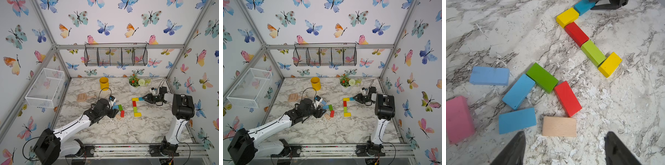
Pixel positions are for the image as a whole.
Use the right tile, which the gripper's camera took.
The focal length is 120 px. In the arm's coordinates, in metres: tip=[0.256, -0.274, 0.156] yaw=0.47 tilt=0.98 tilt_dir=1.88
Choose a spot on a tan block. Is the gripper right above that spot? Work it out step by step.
Tan block: pixel (559, 126)
Spot straight below the gripper: (546, 136)
Gap right in the picture ≈ 0.021 m
Gap up in the picture ≈ 0.014 m
Picture right, in the arm's axes = (cos(yaw), sin(yaw)) = (cos(0.47), sin(0.47)) = (0.892, 0.453)
Picture up, in the arm's axes = (-sin(yaw), cos(yaw)) = (-0.453, 0.892)
Move = gap right × picture right + gap up × picture up = 0.021 × (0.892, 0.453) + 0.014 × (-0.453, 0.892) = (0.012, 0.022) m
New position = tip + move = (0.256, -0.274) + (0.012, 0.022) = (0.268, -0.252) m
Distance to move = √(0.012² + 0.022²) = 0.025 m
Lined up (within 0.02 m)? 0.025 ≥ 0.02, so no
